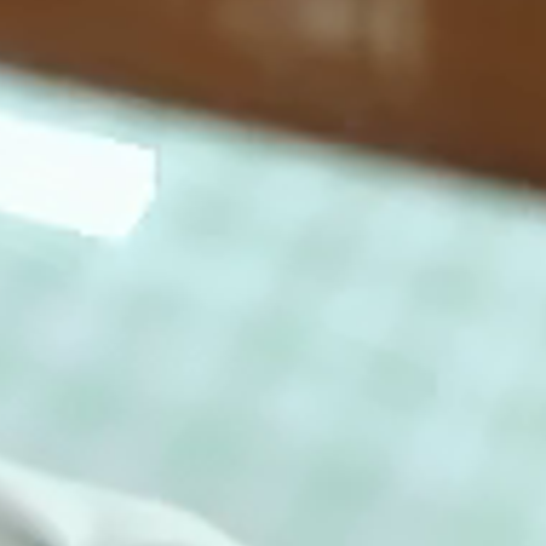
**Question:** camera to point x=48, y=399 distance pls
[1] 16.2 cm [2] 75.0 cm [3] 34.9 cm [4] 7.5 cm
**Answer:** 2

**Question:** I need the actual distance from point x=48, y=399 to point x=479, y=77, not the on-screen one.
[1] 64.6 cm [2] 36.4 cm
**Answer:** 2

**Question:** Of point x=186, y=89 and point x=152, y=364, which is a longer way from the camera?
[1] point x=152, y=364 [2] point x=186, y=89
**Answer:** 2

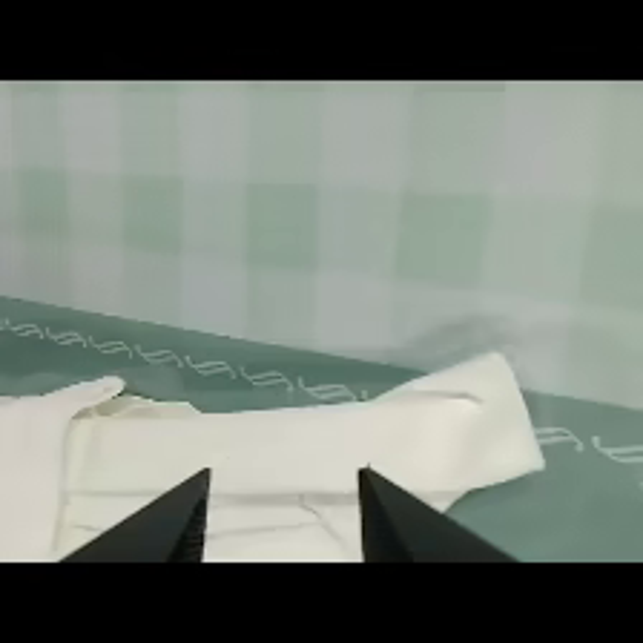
**Question:** camera to point x=515, y=167 distance pls
[1] 110.8 cm [2] 55.0 cm [3] 27.3 cm
**Answer:** 3

**Question:** I need the actual distance from point x=188, y=360 to point x=486, y=518, not the on-screen one.
[1] 18.0 cm [2] 34.1 cm [3] 9.5 cm
**Answer:** 1

**Question:** Of point x=615, y=222 and point x=314, y=363, which is a longer way from the camera?
[1] point x=615, y=222 [2] point x=314, y=363
**Answer:** 2

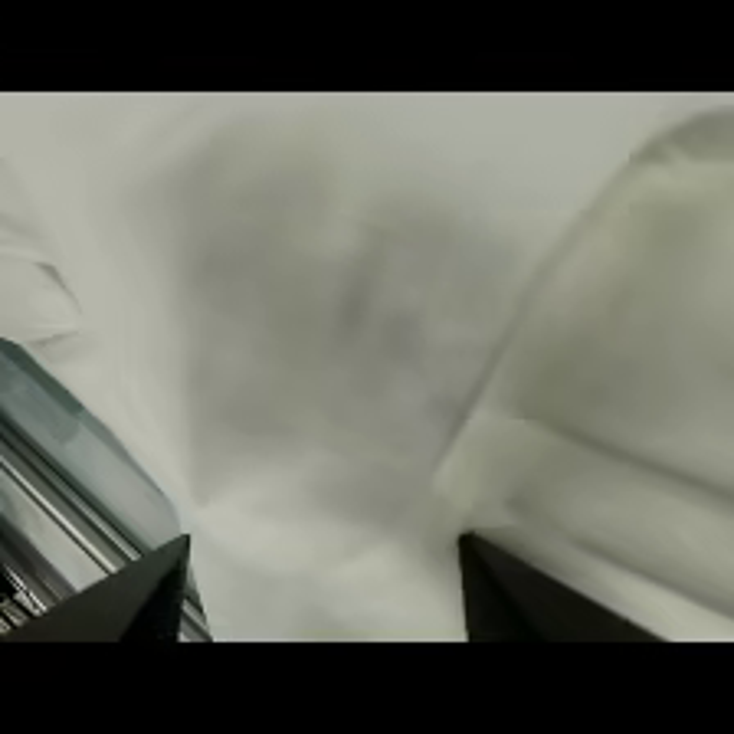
**Question:** camera to point x=489, y=598 distance pls
[1] 8.6 cm [2] 17.1 cm
**Answer:** 2

**Question:** I need the actual distance from point x=152, y=561 to point x=109, y=614, not the on-screen one.
[1] 1.6 cm [2] 3.0 cm
**Answer:** 2

**Question:** Of point x=152, y=561 and point x=109, y=614, which is a longer way from the camera?
[1] point x=109, y=614 [2] point x=152, y=561
**Answer:** 2

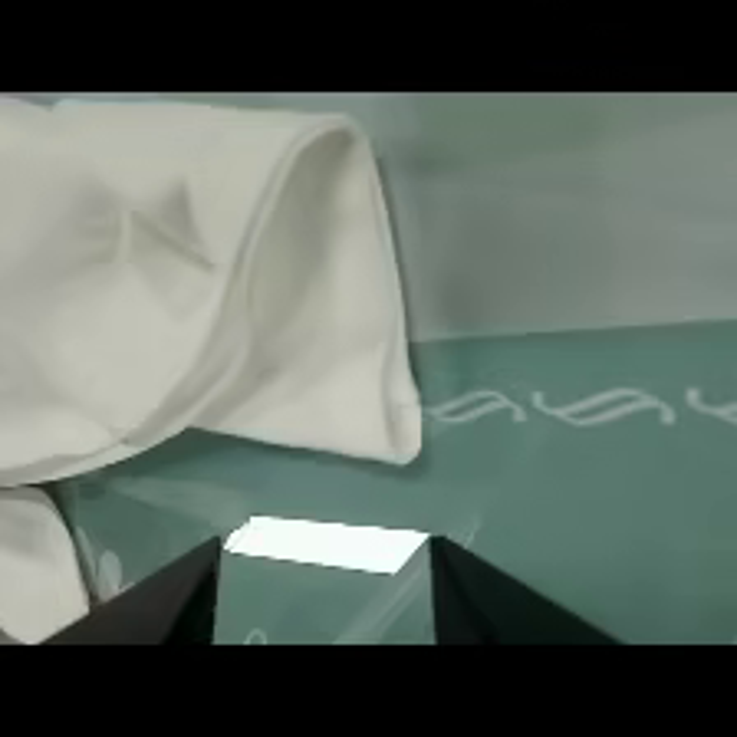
**Question:** camera to point x=580, y=301 distance pls
[1] 17.7 cm [2] 32.0 cm
**Answer:** 1

**Question:** I need the actual distance from point x=419, y=248 to point x=360, y=337, not the on-screen one.
[1] 18.0 cm [2] 3.4 cm [3] 10.3 cm [4] 5.9 cm
**Answer:** 2

**Question:** Of point x=172, y=287 and point x=350, y=126, which is a longer way from the camera?
[1] point x=350, y=126 [2] point x=172, y=287
**Answer:** 2

